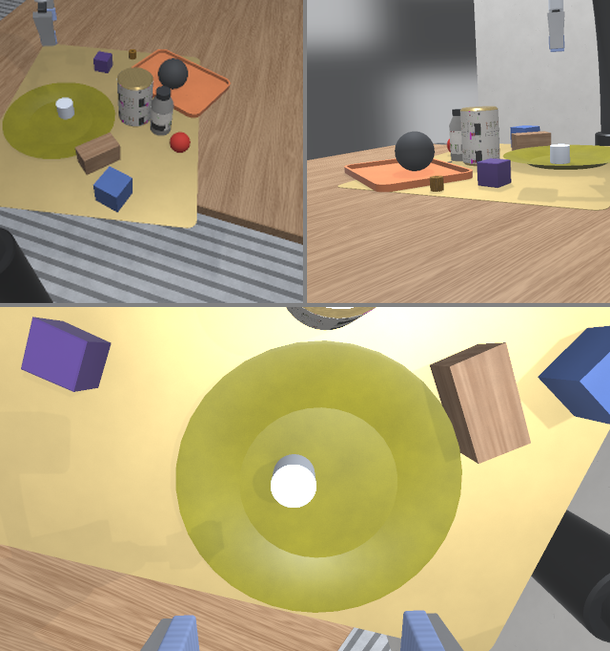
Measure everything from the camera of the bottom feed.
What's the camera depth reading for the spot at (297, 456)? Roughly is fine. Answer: 317 millimeters
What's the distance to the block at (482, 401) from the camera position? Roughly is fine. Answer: 273 millimeters
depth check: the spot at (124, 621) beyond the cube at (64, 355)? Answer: yes
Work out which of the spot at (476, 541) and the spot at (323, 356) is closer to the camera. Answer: the spot at (323, 356)
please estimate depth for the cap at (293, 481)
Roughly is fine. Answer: 297 millimeters
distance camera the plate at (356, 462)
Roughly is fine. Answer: 326 millimeters
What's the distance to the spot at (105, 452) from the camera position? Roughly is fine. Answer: 325 millimeters
